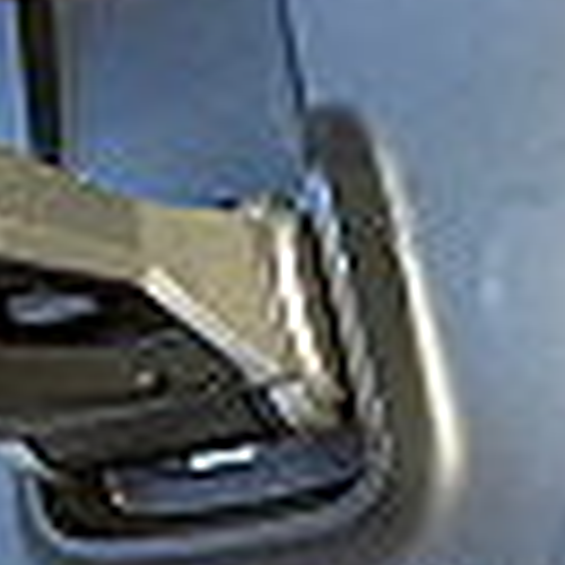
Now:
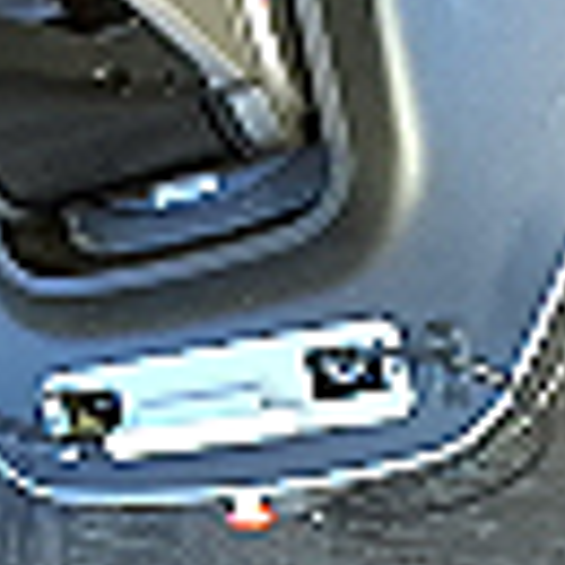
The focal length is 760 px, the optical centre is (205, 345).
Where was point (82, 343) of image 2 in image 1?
out of view
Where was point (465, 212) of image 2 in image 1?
[506, 502]
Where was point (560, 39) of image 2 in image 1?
out of view
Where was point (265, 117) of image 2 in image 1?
[300, 404]
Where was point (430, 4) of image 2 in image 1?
[461, 299]
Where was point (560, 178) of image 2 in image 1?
out of view
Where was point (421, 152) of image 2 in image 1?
[458, 440]
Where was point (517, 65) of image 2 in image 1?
[550, 361]
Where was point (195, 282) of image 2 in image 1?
[230, 554]
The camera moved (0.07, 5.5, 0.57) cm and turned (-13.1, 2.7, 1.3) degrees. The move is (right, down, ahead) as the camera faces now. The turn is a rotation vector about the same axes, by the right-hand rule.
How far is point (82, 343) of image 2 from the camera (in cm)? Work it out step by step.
Match in image 1: out of view, so can't triangulate
Depth by eye ≈ 47.3 cm
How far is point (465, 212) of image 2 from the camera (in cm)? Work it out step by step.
Match in image 1: (506, 502)
Lens distortion: small
With the camera's turn undone = (506, 502) rotated by (13.1, -2.7, -1.3) degrees = (461, 319)
Shift in y = 319 - 212 = 107 px
Pixels from centre = 319 - 345 = -26 px
Depth = (focal length × move down - pixels from centre × move ahead) / shift = (760 × 5.5 - (-26) × 0.57) / 107 = (4180 - (-14.82)) / 107 = 4194.82 / 107 = 39.2 cm
